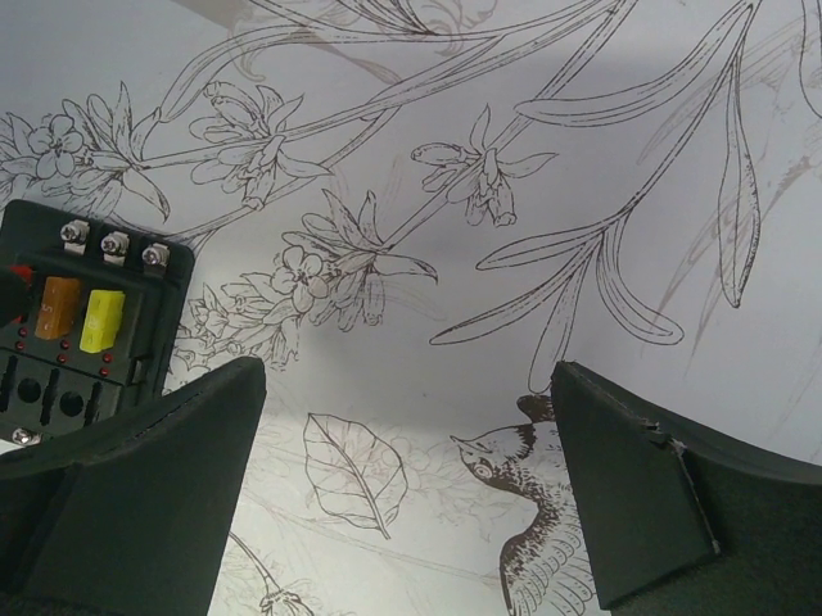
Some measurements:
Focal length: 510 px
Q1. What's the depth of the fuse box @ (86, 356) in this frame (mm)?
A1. The camera is 161mm from the fuse box @ (86, 356).

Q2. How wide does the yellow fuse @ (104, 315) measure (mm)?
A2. 11mm, roughly.

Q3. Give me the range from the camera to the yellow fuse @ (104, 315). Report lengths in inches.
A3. That's 6.0in.

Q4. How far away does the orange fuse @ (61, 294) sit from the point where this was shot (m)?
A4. Somewhere near 0.155m.

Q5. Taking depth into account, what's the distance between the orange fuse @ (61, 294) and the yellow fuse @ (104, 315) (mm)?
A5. That's roughly 16mm.

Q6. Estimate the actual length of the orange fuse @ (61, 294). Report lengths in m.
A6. Maybe 0.020m.

